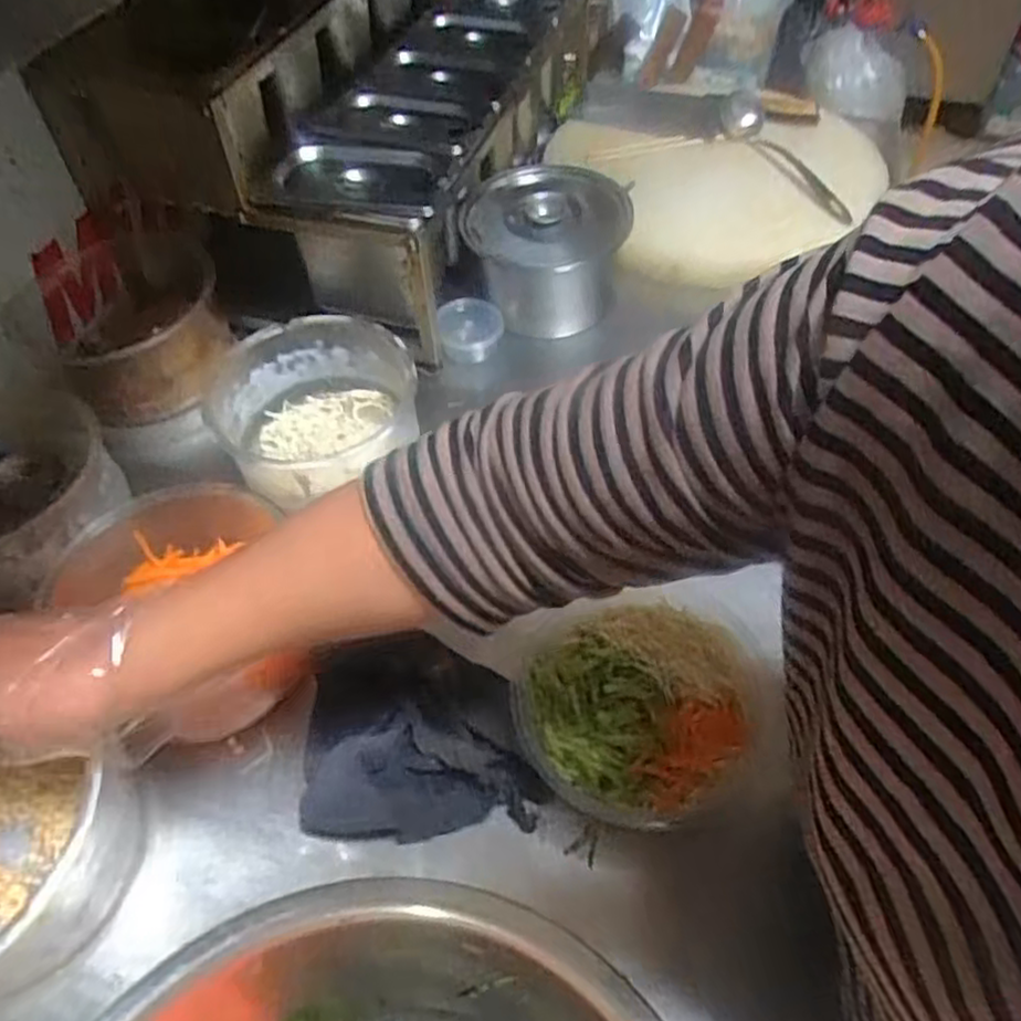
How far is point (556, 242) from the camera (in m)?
0.78
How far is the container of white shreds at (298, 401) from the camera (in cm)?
69.8
